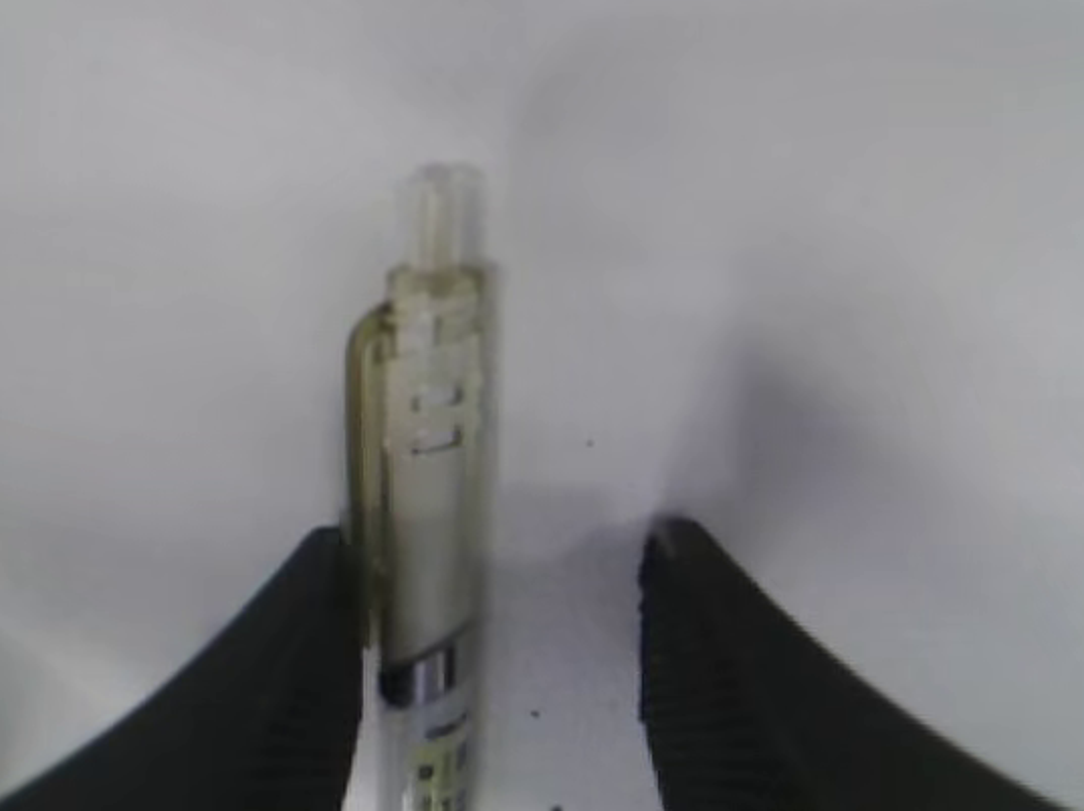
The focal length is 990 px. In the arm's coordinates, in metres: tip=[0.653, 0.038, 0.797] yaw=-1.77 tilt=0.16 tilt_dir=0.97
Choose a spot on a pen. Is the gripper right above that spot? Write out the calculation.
Pen: pixel (426, 565)
Where the gripper would land: (495, 552)
Error right in the picture ≈ -0.007 m
Error up in the picture ≈ 0.003 m
Picture right, in the arm's axes = (cos(yaw), sin(yaw)) = (cos(-1.77), sin(-1.77)) = (-0.198, -0.980)
Picture up, in the arm's axes = (-sin(yaw), cos(yaw)) = (0.980, -0.198)
Move = error right × picture right + error up × picture up = -0.007 × (-0.198, -0.980) + 0.003 × (0.980, -0.198) = (0.004, 0.006) m
New position = tip + move = (0.653, 0.038) + (0.004, 0.006) = (0.657, 0.044) m
Length of the move = √(0.004² + 0.006²) = 0.007 m
Lined up (within 0.02 m)? 0.007 < 0.02, so yes
